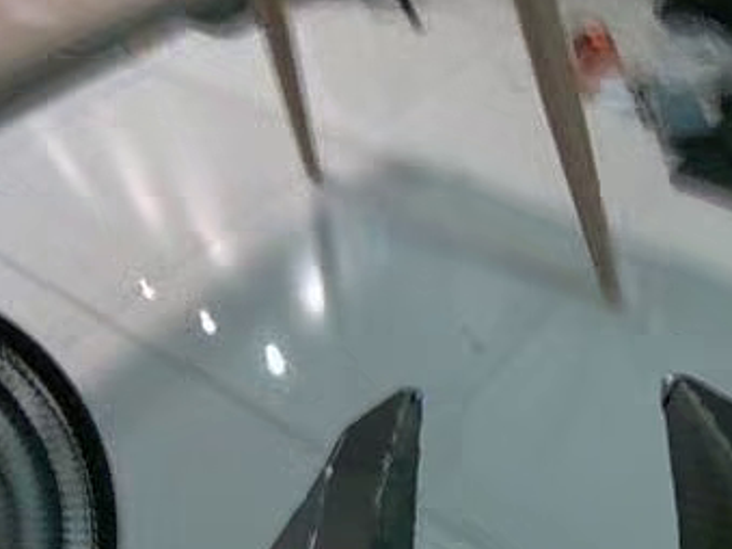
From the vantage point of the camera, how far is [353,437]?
0.100 meters

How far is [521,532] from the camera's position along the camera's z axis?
0.944m

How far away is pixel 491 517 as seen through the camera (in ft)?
3.169

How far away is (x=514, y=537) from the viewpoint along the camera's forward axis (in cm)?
94.1

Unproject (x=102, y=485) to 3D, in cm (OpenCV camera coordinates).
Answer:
(-17.6, 14.2, 61.7)

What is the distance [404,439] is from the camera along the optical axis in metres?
0.099

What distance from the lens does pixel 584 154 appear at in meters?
0.992

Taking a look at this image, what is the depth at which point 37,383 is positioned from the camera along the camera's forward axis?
59.8 centimetres

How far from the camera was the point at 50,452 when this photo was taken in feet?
1.946

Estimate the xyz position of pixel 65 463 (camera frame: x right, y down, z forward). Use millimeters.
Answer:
(-194, 124, 599)

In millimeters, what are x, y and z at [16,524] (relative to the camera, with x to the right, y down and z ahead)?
(-211, 152, 559)

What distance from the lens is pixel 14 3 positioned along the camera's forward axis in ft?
1.317
